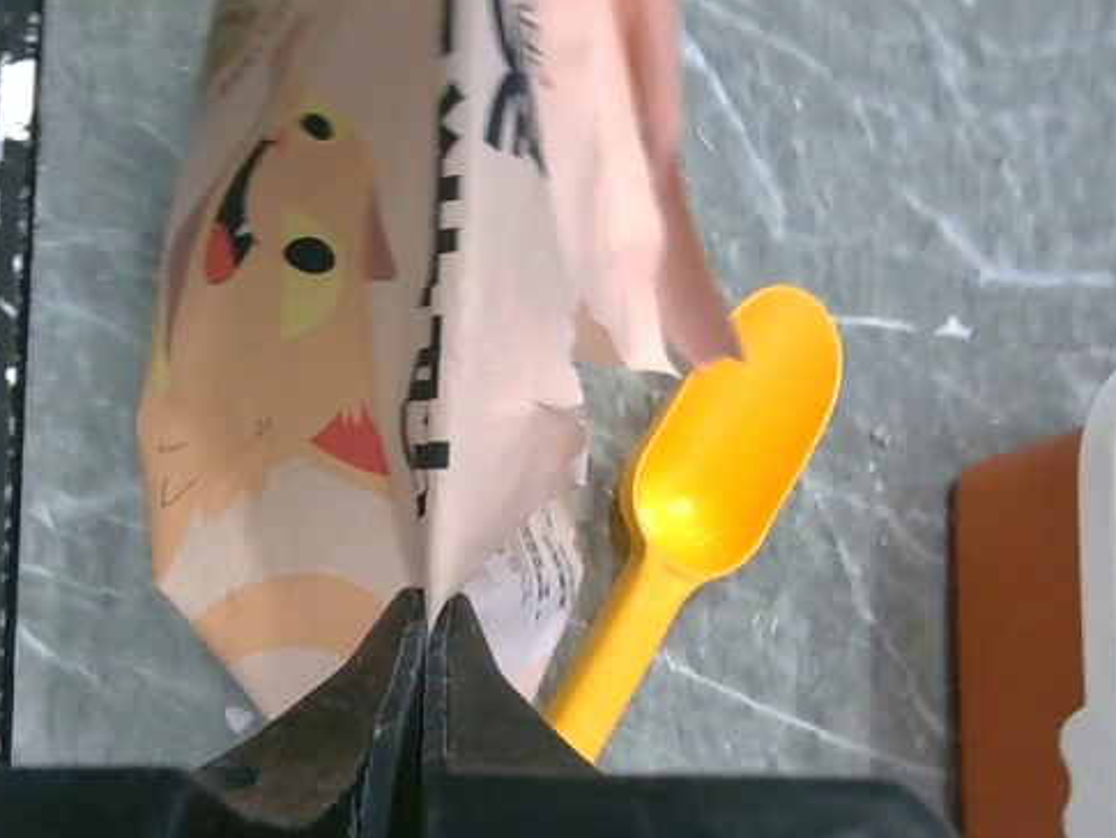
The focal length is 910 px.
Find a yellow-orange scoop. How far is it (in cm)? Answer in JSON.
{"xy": [714, 468], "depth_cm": 36.2}
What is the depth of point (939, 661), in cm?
43.0
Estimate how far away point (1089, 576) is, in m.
0.329
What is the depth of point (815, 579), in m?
0.408
